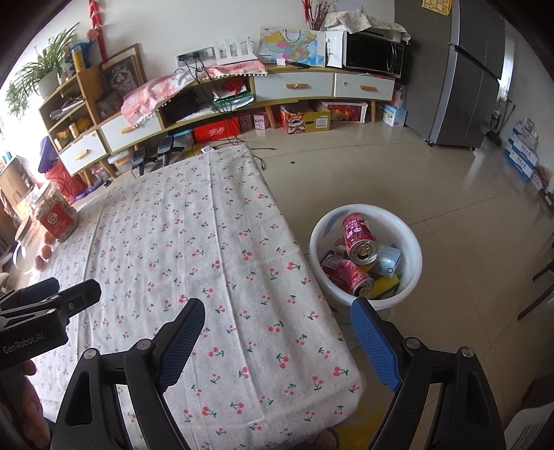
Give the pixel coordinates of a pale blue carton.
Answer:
(390, 260)

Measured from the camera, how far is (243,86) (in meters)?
0.96

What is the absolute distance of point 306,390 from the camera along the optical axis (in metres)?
0.19

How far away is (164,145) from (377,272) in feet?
3.94

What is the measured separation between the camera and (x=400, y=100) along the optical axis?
1122mm

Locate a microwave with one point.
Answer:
[374, 54]

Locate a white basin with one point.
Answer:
(414,249)

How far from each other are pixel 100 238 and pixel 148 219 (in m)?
0.14

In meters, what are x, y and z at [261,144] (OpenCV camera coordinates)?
(-0.094, -0.548, 1.088)

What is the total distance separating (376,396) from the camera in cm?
40.1

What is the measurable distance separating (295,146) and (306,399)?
111.8cm

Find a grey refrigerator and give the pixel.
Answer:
(467, 80)

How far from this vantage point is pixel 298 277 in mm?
279

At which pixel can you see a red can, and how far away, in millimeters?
[358,237], 303 millimeters

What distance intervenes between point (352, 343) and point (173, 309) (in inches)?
13.49

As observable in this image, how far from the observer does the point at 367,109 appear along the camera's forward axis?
1.20 m

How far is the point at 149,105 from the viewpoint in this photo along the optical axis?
78.8 centimetres

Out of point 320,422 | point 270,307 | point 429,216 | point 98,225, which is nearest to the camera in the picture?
point 320,422

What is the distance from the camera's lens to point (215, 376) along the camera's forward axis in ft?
0.66

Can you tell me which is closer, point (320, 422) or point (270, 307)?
point (320, 422)

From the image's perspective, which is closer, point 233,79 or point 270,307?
point 270,307

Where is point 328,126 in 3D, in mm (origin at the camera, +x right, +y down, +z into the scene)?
(302, -716, 1142)
